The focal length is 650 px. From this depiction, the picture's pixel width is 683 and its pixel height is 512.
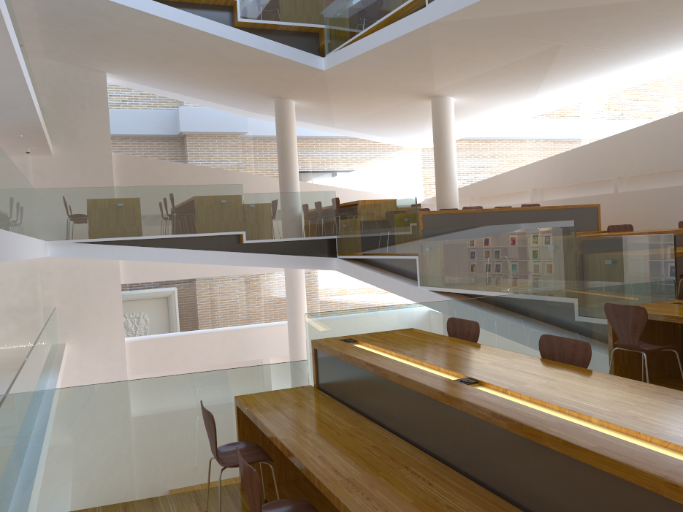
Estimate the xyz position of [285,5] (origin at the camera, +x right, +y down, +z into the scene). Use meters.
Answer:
(-0.92, -4.16, 10.81)

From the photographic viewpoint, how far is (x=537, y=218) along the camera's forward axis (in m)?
9.57

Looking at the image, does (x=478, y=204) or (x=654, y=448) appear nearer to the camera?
(x=654, y=448)

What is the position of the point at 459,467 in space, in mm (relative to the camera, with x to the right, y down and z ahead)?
(485, 865, 2638)

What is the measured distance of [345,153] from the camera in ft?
53.3

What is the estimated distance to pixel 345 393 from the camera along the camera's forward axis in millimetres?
3819

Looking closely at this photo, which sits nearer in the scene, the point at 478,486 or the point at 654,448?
the point at 654,448

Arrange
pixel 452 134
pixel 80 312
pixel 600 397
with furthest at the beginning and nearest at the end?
pixel 80 312 → pixel 452 134 → pixel 600 397

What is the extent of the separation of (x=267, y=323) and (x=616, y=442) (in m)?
13.9

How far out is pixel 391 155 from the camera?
658 inches

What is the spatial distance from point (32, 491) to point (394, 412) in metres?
2.33

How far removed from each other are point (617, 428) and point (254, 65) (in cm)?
1044

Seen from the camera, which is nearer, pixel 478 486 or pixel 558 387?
pixel 478 486

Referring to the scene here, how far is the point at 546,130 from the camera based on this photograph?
12348mm

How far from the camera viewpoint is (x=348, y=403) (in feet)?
12.4

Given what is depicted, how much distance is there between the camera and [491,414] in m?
2.38

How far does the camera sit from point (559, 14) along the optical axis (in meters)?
7.81

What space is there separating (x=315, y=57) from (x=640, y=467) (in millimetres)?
10142

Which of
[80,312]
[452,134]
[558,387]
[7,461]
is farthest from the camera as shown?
[80,312]

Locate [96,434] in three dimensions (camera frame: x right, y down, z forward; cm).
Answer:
(-151, 110, 403)

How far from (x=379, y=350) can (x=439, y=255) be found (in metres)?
4.67

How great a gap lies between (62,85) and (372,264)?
7895 mm

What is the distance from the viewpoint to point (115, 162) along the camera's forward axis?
46.1 feet
